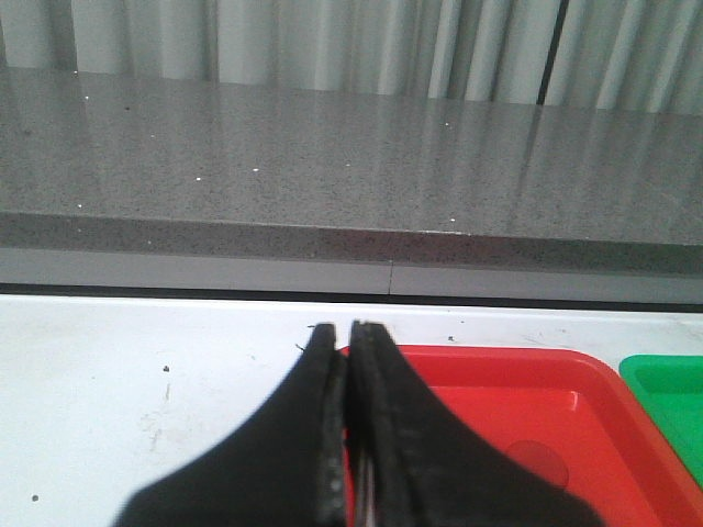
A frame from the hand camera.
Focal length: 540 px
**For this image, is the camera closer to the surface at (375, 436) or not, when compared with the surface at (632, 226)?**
Yes.

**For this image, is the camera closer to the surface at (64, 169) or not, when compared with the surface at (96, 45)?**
Yes.

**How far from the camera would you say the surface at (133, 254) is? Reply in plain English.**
The depth at the surface at (133, 254) is 572 mm.

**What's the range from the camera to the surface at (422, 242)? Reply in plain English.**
The depth of the surface at (422, 242) is 576 mm.

